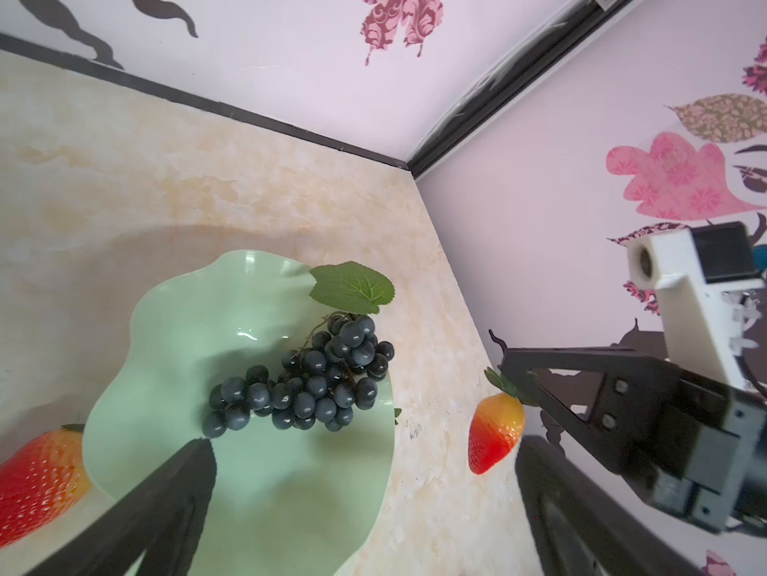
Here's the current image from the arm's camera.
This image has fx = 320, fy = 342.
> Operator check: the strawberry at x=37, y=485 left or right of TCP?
Hmm, left.
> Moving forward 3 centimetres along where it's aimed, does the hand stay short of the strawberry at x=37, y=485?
Yep
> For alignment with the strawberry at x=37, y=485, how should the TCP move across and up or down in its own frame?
Move the gripper 16.7 centimetres left and 7.8 centimetres down.
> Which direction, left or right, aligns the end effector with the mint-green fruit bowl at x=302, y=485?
The answer is left.
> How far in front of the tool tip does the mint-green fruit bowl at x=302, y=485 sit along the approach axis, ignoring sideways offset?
It's 10.9 centimetres.
